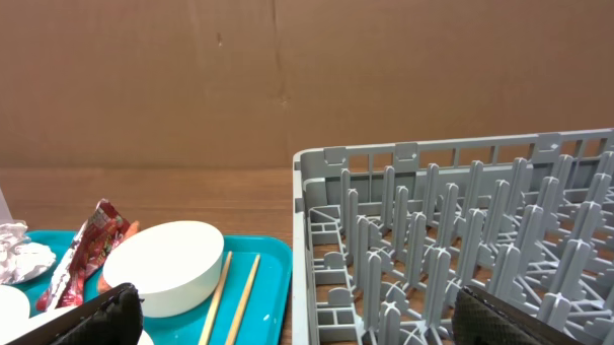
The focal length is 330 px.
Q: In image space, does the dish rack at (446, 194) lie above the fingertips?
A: yep
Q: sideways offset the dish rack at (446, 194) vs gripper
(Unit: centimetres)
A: 16.9 centimetres to the right
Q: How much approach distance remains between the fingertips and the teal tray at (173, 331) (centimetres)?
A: approximately 14.9 centimetres
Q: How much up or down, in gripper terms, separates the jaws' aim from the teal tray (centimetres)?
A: 18.5 centimetres down
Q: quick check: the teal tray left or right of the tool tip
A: left
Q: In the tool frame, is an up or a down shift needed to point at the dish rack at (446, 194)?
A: down
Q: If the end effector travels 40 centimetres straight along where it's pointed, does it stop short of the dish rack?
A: nope
